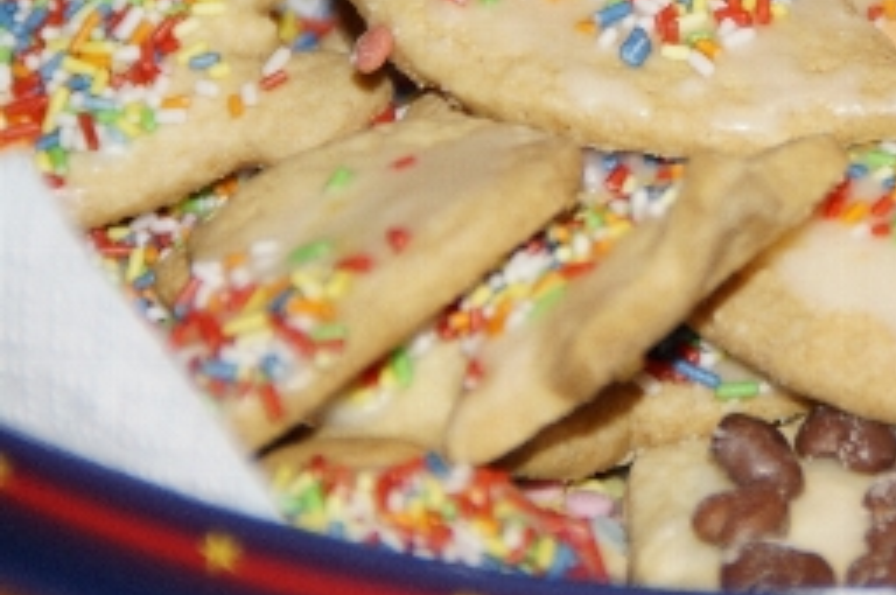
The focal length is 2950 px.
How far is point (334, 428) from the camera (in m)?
0.305
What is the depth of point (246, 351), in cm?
29.2
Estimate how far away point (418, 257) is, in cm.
29.4
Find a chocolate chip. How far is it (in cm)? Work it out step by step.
Position in the image: (775, 568)
Edge pixels: (722, 568), (831, 568)
Size in pixels = 831 − 722 = 109 px
Real size ≈ 1.1 cm
Depth = focal length × real size / size in pixels = 2950 × 1.1 / 109 = 29.8 cm
